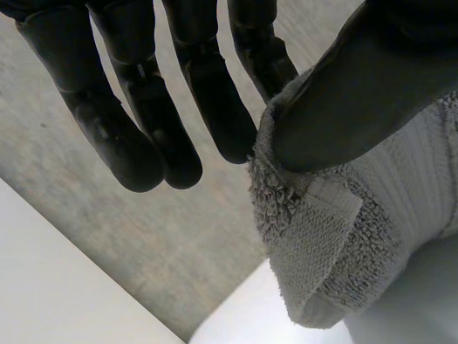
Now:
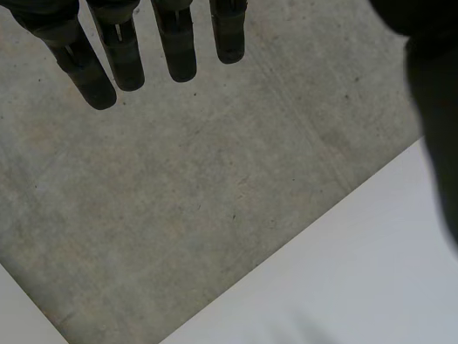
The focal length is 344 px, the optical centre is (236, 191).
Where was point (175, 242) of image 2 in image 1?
[225, 206]
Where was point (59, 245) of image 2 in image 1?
[122, 224]
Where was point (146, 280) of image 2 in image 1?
[203, 245]
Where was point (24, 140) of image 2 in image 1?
[75, 134]
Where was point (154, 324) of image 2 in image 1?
[218, 283]
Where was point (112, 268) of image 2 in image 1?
[172, 238]
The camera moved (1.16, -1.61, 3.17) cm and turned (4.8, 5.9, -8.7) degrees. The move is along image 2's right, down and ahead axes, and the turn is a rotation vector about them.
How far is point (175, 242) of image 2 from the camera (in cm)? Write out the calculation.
In image 1: (225, 206)
Lens distortion: small
Corrected for the turn = (225, 206) rotated by (-4.8, -5.9, 8.7) degrees = (185, 231)
Parallax in y = 231 - 242 = -11 px
Pixels from centre = 231 - 191 = 40 px
Depth = (focal length * move down - pixels from centre * move ahead) / parallax = (344 * (-1.61) - 40 * 3.17) / (-11) = (-553.84 - 126.8) / (-11) = -680.64 / (-11) = 61.9 cm
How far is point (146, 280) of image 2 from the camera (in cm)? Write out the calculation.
In image 1: (203, 245)
Lens distortion: small
Corrected for the turn = (203, 245) rotated by (-4.8, -5.9, 8.7) degrees = (156, 267)
Parallax in y = 267 - 280 = -13 px
Pixels from centre = 267 - 191 = 76 px
Depth = (focal length * move down - pixels from centre * move ahead) / parallax = (344 * (-1.61) - 76 * 3.17) / (-13) = (-553.84 - 240.92) / (-13) = -794.76 / (-13) = 61.1 cm
